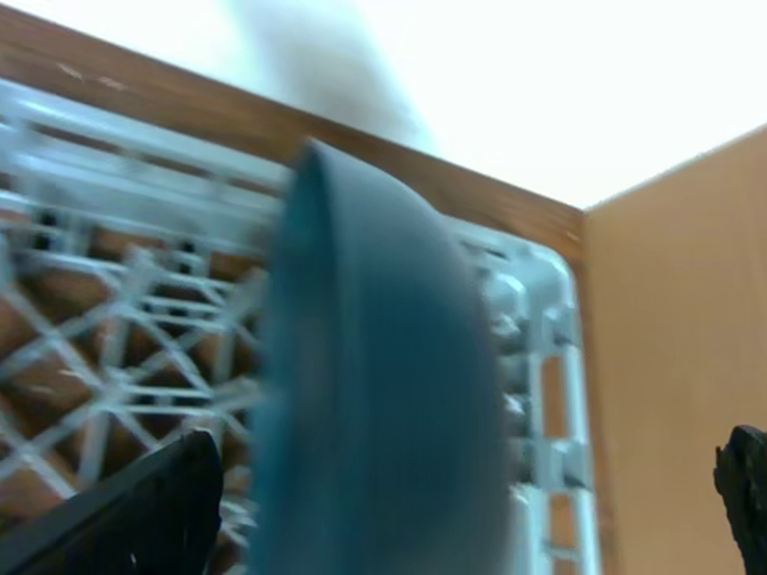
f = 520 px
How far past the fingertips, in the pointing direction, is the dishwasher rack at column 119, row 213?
~0.191 metres
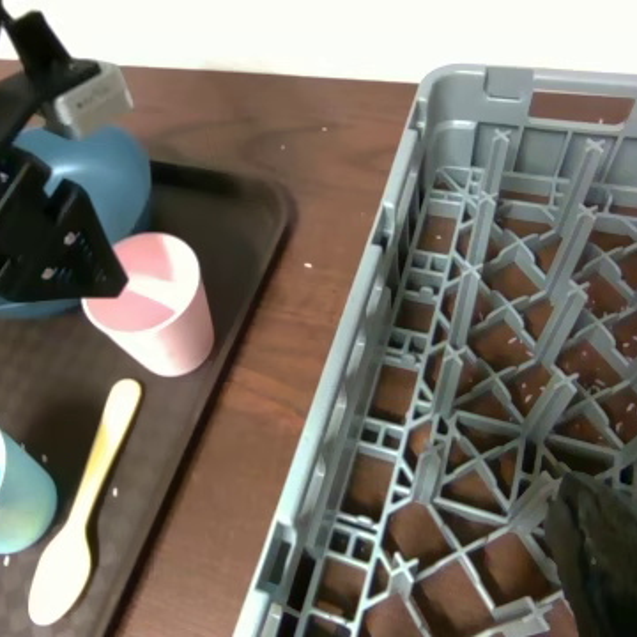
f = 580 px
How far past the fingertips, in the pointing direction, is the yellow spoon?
~0.180 metres
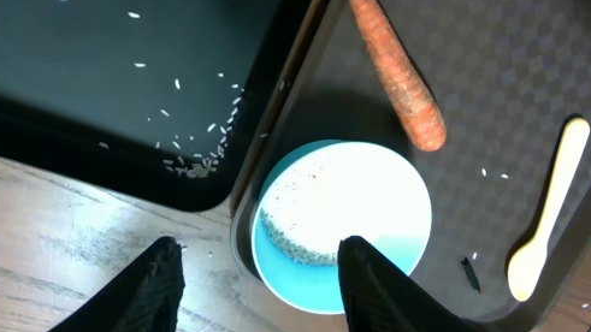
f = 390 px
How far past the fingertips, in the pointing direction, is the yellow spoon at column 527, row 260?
~0.172 metres
